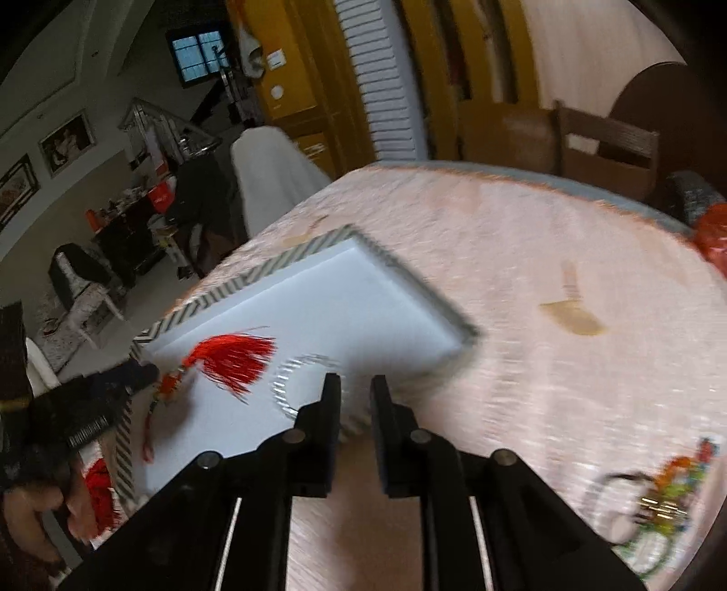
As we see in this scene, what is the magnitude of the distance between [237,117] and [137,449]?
4005 millimetres

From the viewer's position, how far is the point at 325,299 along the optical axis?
0.982 ft

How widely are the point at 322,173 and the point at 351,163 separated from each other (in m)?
0.218

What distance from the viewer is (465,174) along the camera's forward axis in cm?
48.1

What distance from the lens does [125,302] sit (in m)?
2.367

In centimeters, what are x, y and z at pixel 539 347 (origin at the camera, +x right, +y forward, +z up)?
(16.1, 19.7, -3.1)

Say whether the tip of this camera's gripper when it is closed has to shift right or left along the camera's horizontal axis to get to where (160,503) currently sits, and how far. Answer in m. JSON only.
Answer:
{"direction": "left", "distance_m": 0.044}

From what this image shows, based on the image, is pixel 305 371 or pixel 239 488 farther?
pixel 305 371

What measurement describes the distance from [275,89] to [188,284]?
1.774 m

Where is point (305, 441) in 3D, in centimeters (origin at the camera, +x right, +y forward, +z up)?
(-1.2, 6.8, -3.5)

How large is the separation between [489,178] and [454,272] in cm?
31.4

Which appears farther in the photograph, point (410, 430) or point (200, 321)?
point (200, 321)

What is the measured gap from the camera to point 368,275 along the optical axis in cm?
31.0

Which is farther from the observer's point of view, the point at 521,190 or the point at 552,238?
the point at 521,190

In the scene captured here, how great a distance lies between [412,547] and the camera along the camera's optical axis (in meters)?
0.123

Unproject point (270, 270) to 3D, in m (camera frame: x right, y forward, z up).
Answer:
(-0.099, 0.328, 0.049)

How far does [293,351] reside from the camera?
25.8 cm

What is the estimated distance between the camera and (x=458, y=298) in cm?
26.0

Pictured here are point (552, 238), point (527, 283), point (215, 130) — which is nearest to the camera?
point (527, 283)

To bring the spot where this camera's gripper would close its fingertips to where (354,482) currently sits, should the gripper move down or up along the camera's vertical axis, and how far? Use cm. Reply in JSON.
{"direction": "down", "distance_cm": 8.0}

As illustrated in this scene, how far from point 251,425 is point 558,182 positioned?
64.8 cm

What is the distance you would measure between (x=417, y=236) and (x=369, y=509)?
1.033 ft

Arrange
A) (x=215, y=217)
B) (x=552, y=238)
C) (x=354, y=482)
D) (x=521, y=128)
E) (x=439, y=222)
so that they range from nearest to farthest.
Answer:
(x=354, y=482) → (x=552, y=238) → (x=439, y=222) → (x=521, y=128) → (x=215, y=217)

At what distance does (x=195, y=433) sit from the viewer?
0.697 feet

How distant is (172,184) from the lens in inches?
82.11

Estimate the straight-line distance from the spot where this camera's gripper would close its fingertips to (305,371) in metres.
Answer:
0.118

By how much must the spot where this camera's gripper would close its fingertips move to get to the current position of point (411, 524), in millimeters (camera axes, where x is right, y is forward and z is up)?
(37, 5, -98)
